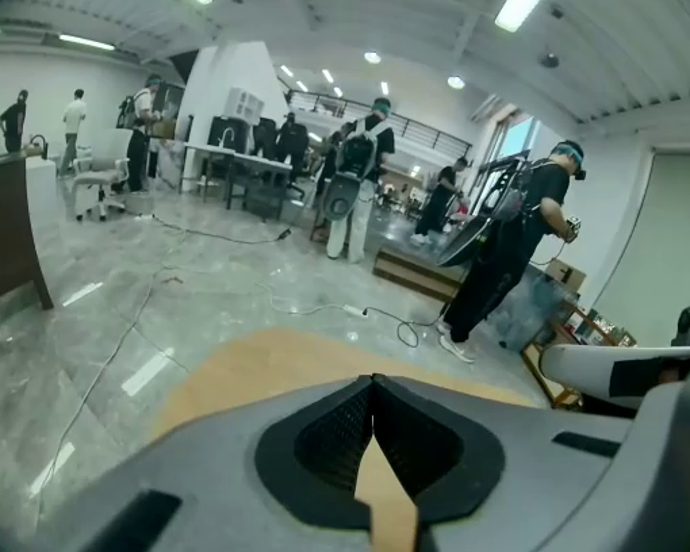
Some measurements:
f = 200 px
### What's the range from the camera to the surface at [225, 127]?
Somewhere near 8.6 ft.

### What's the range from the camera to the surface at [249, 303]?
Somewhere near 3.9 ft.

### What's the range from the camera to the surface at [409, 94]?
Somewhere near 13.4 ft.

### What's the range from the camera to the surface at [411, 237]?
Somewhere near 11.0 ft.

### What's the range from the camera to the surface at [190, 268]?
Somewhere near 4.2 ft.

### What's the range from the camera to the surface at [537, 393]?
Somewhere near 3.6 ft.

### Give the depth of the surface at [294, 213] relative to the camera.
Looks like 9.3 ft.

